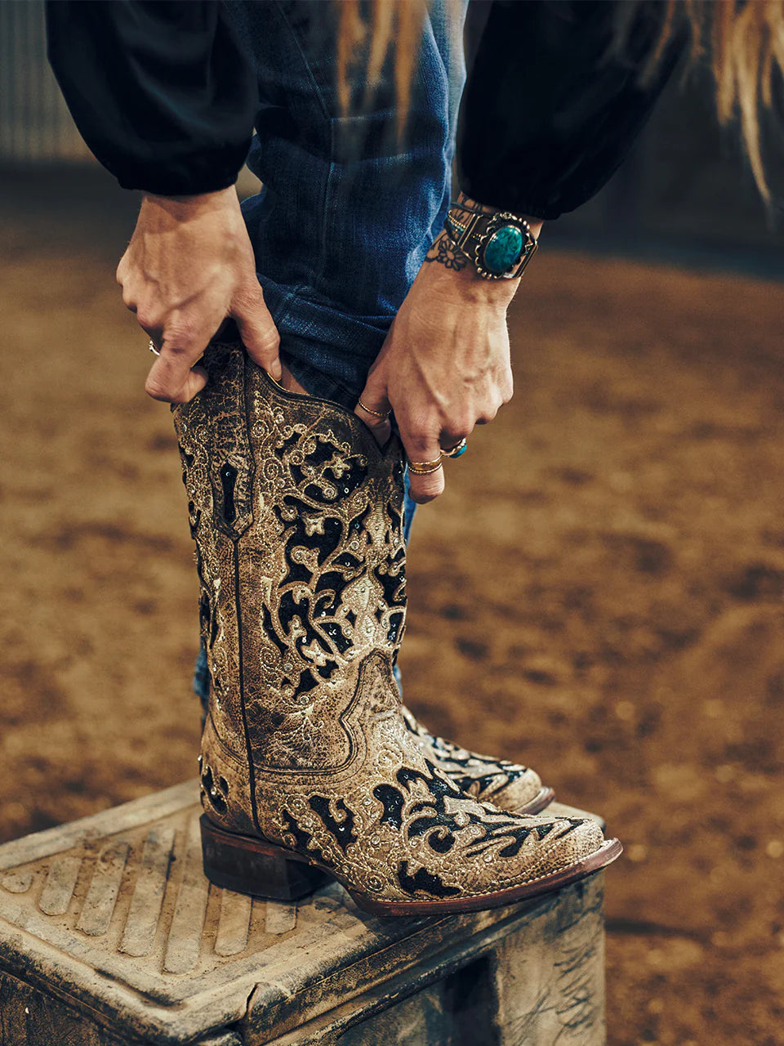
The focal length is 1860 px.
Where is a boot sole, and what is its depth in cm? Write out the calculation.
Location: (306, 877)
Edges: (206, 867), (620, 855)
Span in pixels = sqrt((620 - 206)^2 + (867 - 855)^2) = 414 px
Real span ≈ 28.2 cm
Distance = focal length * real span / span in pixels = 1860 * 28.2 / 414 = 126.7 cm
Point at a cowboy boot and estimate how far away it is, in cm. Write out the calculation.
Location: (329, 672)
Edges: (212, 346), (417, 910)
Span in pixels = sqrt((417 - 212)^2 + (910 - 346)^2) = 600 px
Real span ≈ 38.7 cm
Distance = focal length * real span / span in pixels = 1860 * 38.7 / 600 = 120.0 cm
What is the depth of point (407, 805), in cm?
119.9
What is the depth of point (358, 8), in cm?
103.0
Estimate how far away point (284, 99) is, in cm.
112.1
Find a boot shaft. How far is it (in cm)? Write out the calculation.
Location: (290, 562)
Edges: (239, 346), (309, 769)
Span in pixels = sqrt((309 - 239)^2 + (769 - 346)^2) = 429 px
Real span ≈ 27.5 cm
Distance = focal length * real span / span in pixels = 1860 * 27.5 / 429 = 119.2 cm
